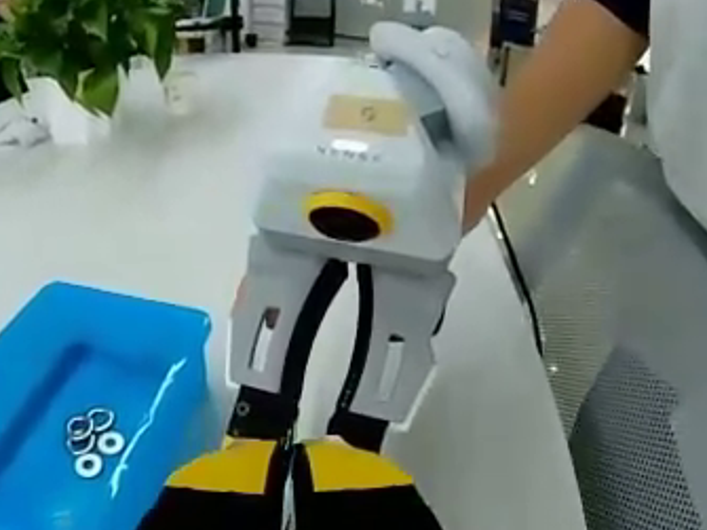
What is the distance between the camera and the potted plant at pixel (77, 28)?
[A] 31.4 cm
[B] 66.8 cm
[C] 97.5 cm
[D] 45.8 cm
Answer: D
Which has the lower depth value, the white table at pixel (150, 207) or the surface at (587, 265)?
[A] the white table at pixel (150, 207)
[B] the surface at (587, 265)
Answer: B
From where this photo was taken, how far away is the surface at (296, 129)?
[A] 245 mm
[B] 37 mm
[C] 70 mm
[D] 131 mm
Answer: D
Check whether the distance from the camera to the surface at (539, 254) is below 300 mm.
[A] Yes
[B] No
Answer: B
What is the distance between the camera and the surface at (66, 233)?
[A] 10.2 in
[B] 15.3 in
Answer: B
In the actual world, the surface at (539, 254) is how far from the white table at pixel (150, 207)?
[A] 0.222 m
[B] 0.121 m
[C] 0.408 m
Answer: C
